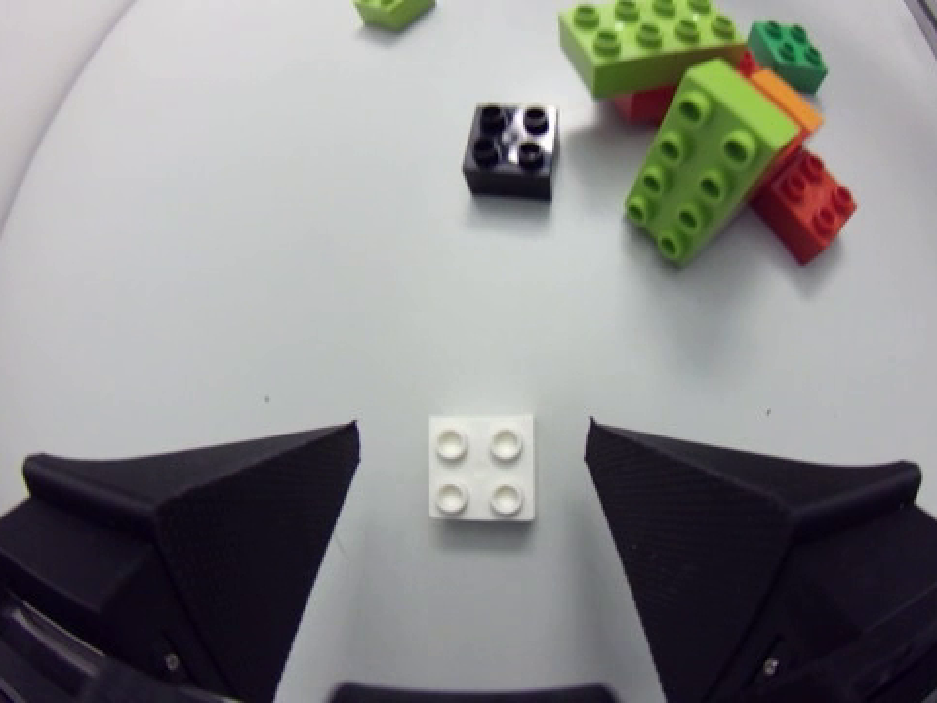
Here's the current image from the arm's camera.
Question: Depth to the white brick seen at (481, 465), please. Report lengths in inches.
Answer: approximately 4.8 in

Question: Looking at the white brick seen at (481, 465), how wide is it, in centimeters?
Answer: approximately 3.1 cm

